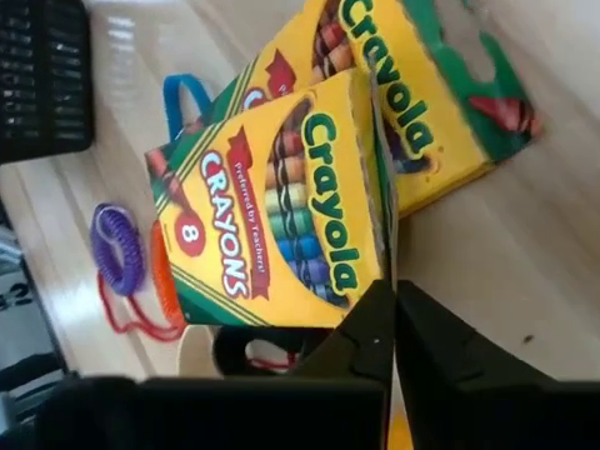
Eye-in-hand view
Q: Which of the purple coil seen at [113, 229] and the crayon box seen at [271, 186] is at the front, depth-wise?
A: The crayon box.
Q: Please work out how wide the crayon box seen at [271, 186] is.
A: 6.9 centimeters.
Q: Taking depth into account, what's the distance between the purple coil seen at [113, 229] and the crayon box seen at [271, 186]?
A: 15.8 centimeters.
